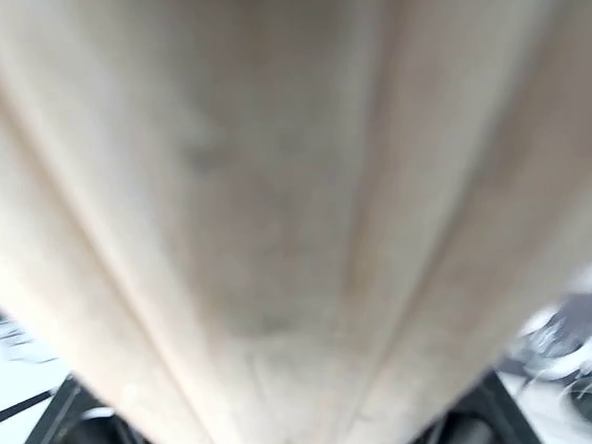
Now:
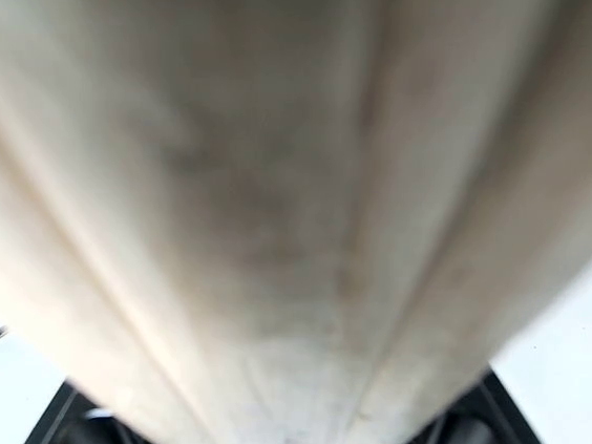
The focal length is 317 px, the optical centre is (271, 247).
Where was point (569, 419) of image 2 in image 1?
out of view
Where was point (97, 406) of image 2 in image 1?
on the gripper
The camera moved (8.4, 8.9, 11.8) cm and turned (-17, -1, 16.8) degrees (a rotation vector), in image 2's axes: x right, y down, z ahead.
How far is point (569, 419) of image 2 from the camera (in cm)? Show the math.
Same point in image 1: out of view, so can't triangulate
Depth ≈ 18.5 cm
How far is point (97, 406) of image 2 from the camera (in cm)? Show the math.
Same point in image 1: it moves with the camera, so can't triangulate
Depth ≈ 4.7 cm
